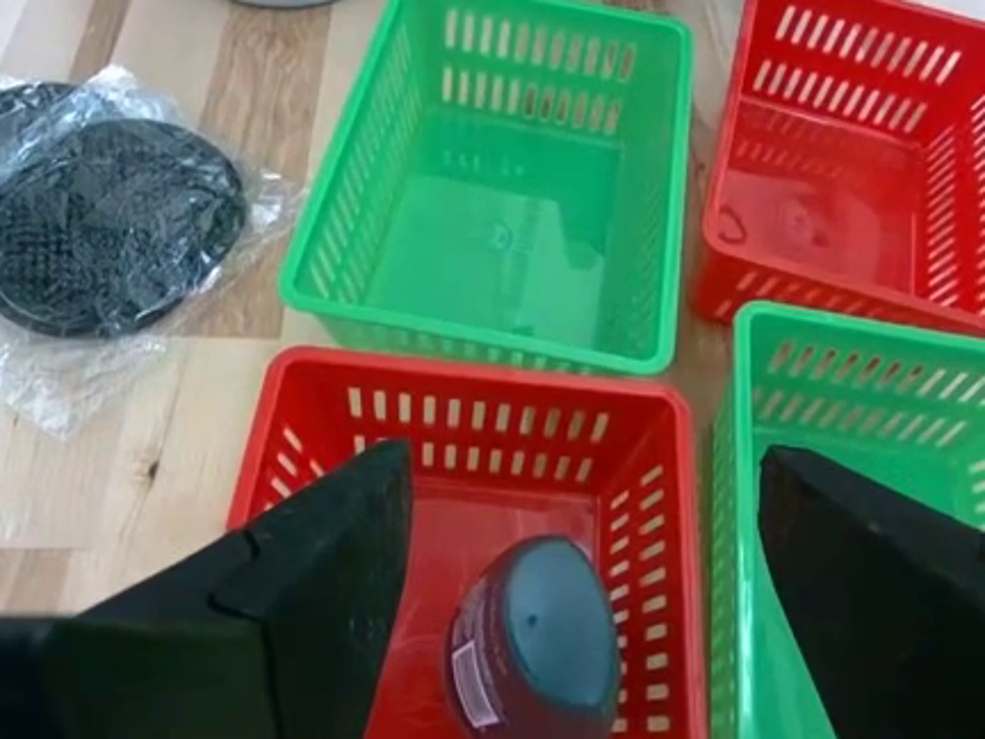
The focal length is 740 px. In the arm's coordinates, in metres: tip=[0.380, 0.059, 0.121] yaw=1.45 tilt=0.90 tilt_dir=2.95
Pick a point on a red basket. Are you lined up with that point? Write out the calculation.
Red basket: at (552, 452)
Going straight down, the gripper lands at: (508, 625)
Error right in the picture ≈ 0.012 m
Error up in the picture ≈ 0.046 m
Picture right, in the arm's axes = (cos(yaw), sin(yaw)) = (cos(1.45), sin(1.45)) = (0.121, 0.993)
Picture up, in the arm's axes = (-sin(yaw), cos(yaw)) = (-0.993, 0.121)
Move = error right * picture right + error up * picture up = 0.012 * (0.121, 0.993) + 0.046 * (-0.993, 0.121) = (-0.044, 0.017) m
New position = tip + move = (0.380, 0.059) + (-0.044, 0.017) = (0.336, 0.076) m
Distance to move = sqrt((-0.044)^2 + 0.017^2) = 0.047 m
Lined up (within 0.02 m)? 0.047 >= 0.02, so no
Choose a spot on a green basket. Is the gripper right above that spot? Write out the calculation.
Green basket: at (486, 242)
Going straight down, the gripper lands at: (508, 625)
Error right in the picture ≈ -0.010 m
Error up in the picture ≈ 0.141 m
Picture right, in the arm's axes = (cos(yaw), sin(yaw)) = (cos(1.45), sin(1.45)) = (0.121, 0.993)
Picture up, in the arm's axes = (-sin(yaw), cos(yaw)) = (-0.993, 0.121)
Move = error right * picture right + error up * picture up = -0.010 * (0.121, 0.993) + 0.141 * (-0.993, 0.121) = (-0.141, 0.007) m
New position = tip + move = (0.380, 0.059) + (-0.141, 0.007) = (0.239, 0.066) m
Distance to move = sqrt((-0.141)^2 + 0.007^2) = 0.141 m
Lined up (within 0.02 m)? 0.141 >= 0.02, so no
